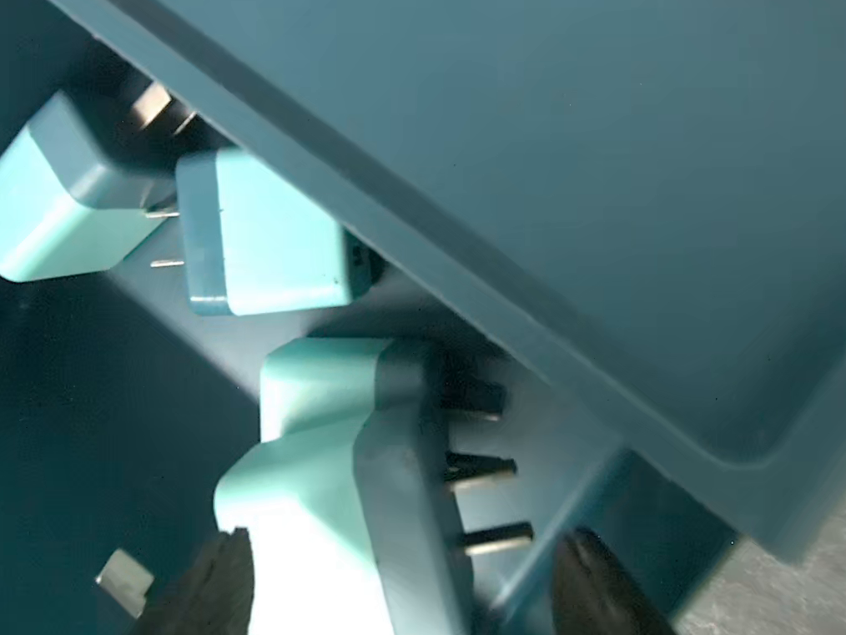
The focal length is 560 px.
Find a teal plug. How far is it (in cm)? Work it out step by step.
Pixel: (58, 211)
Endpoints: (63, 90), (73, 274)
Size in the image = √((73 - 63)² + (274 - 90)²) = 184 px
Actual size ≈ 4.9 cm
Depth = focal length · actual size / size in the image = 560 · 4.9 / 184 = 14.9 cm
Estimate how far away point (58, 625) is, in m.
0.131
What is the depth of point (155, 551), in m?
0.156
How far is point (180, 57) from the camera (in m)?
0.096
